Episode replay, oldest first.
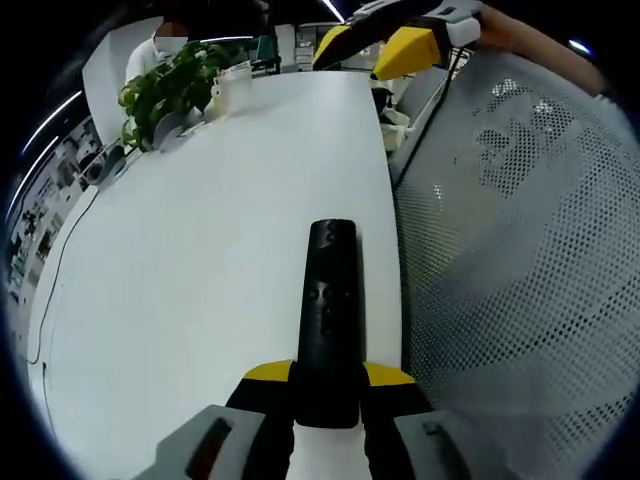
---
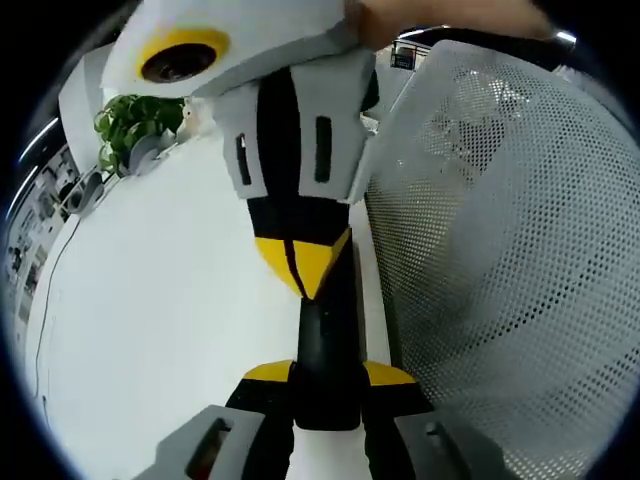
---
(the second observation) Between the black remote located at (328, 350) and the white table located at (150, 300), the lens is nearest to the black remote.
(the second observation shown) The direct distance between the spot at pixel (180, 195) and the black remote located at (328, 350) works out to 30.8 cm.
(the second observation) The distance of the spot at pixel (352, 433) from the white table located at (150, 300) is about 22.3 cm.
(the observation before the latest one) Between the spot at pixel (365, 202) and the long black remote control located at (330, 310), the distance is 12.7 cm.
